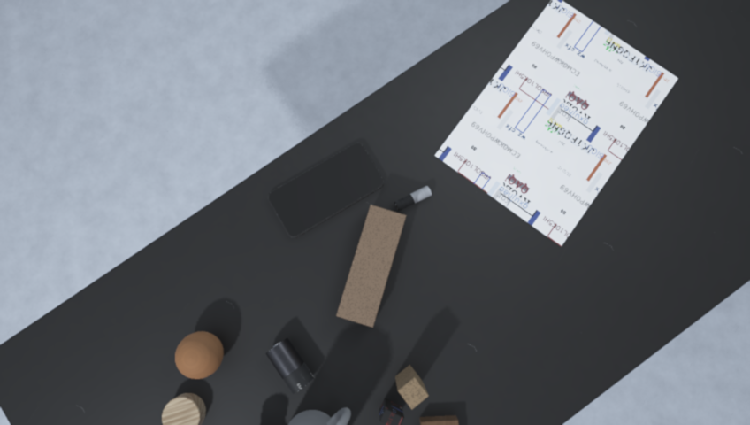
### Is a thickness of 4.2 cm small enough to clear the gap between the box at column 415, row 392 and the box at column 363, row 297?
Yep

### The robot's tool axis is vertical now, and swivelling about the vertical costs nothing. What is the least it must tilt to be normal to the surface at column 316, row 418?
About 90 deg

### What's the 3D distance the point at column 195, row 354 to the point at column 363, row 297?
About 21.1 cm

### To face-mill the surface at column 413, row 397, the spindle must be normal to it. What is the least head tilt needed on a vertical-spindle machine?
About 0 deg

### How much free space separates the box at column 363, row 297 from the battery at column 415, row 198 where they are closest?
About 0.8 cm

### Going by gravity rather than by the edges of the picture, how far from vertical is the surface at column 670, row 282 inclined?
About 90 deg

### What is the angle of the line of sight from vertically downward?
About 8 deg

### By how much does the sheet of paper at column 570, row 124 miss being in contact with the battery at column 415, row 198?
About 4.3 cm

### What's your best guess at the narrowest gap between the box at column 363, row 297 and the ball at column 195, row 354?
About 15.0 cm

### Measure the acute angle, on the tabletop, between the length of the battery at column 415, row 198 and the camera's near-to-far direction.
About 64 deg

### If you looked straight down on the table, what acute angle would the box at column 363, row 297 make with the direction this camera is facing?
About 18 deg

